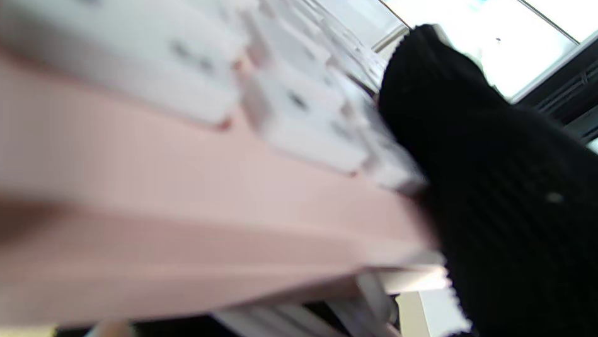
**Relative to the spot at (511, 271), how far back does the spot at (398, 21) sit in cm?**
78.0

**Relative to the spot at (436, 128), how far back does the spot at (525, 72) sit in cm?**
310.7

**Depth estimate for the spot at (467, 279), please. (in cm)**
6.2

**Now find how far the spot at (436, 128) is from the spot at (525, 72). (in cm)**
379.5

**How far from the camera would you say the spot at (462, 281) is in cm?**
6.3

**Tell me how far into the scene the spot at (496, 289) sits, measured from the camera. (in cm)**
5.8

